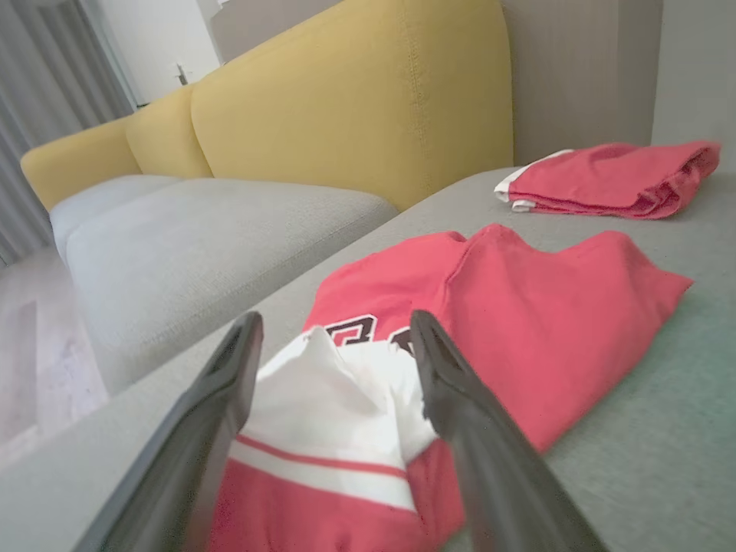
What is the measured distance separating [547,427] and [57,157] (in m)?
2.791

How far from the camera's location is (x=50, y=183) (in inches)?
80.72

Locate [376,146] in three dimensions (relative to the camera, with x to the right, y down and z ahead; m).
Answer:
(0.016, -0.251, 0.737)

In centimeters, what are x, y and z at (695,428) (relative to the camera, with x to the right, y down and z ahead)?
(15.7, 7.3, 18.3)

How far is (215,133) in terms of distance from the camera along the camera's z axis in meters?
1.270

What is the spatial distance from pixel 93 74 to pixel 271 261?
333.3cm

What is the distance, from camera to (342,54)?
0.700 meters

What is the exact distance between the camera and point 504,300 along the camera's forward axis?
24.3 centimetres

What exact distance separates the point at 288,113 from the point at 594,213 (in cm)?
73.8

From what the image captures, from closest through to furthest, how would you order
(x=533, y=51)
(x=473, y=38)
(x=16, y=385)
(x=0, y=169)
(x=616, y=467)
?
1. (x=616, y=467)
2. (x=473, y=38)
3. (x=533, y=51)
4. (x=16, y=385)
5. (x=0, y=169)

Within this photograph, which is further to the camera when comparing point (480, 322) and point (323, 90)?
point (323, 90)

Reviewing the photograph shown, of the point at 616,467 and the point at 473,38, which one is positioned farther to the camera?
the point at 473,38

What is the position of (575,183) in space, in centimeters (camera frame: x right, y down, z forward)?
(20.7, -9.2, 39.4)

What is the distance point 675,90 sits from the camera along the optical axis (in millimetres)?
831

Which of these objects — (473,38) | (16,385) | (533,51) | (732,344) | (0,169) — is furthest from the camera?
(0,169)

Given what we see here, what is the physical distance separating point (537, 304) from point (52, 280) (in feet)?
8.220

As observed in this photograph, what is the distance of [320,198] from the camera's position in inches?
28.58

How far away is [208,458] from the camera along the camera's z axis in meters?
0.064

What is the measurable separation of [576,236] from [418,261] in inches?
6.17

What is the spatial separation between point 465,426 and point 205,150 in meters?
1.563

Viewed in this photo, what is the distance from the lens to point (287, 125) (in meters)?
0.925

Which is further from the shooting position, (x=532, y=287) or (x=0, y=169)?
(x=0, y=169)

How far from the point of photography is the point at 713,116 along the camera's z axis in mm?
808
